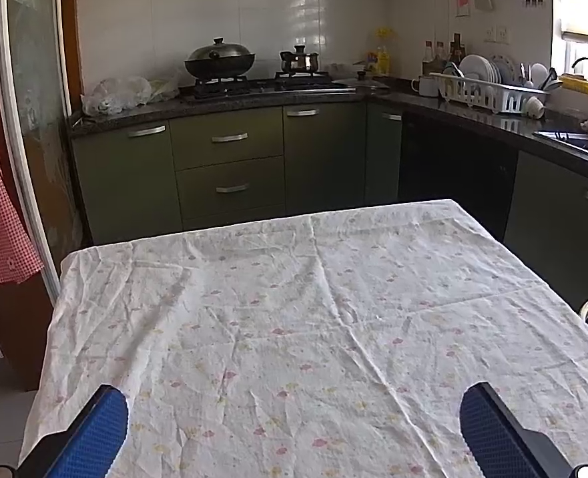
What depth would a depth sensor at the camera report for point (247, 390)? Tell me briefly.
Its depth is about 0.34m.
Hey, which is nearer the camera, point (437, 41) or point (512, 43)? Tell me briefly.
I'd say point (512, 43).
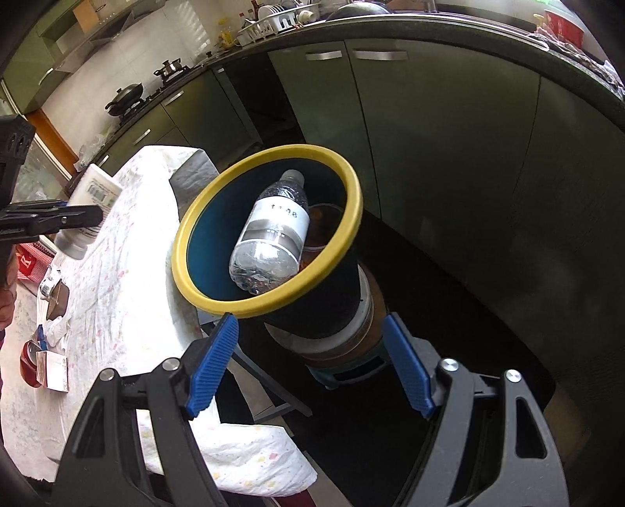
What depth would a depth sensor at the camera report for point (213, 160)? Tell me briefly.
Its depth is about 1.60m.
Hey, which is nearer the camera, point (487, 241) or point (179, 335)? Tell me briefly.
I'd say point (179, 335).
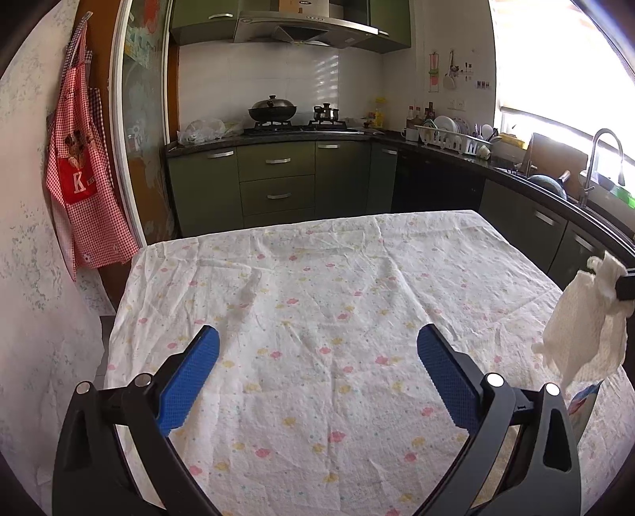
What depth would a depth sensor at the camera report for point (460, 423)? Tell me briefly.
Its depth is about 0.06m.
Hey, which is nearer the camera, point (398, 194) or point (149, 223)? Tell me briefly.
I'd say point (149, 223).
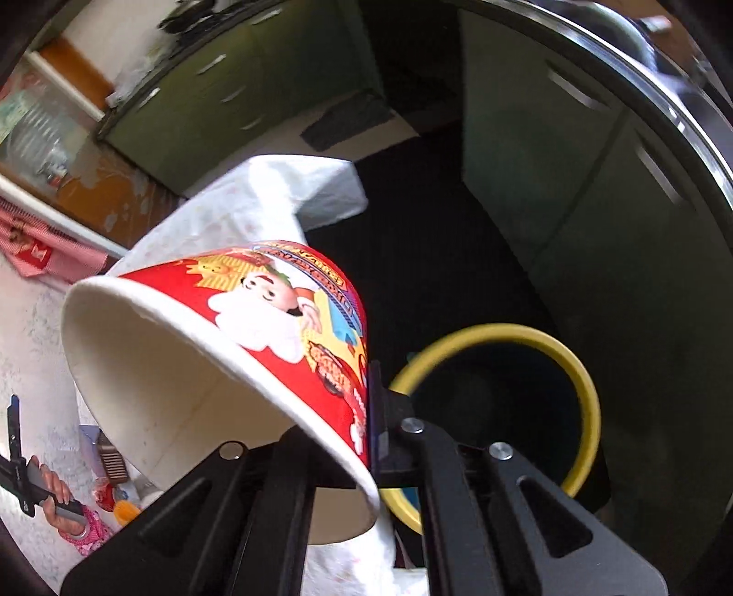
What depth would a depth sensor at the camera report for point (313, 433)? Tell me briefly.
Its depth is about 0.06m.
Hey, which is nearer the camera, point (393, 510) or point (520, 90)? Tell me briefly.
I'd say point (393, 510).
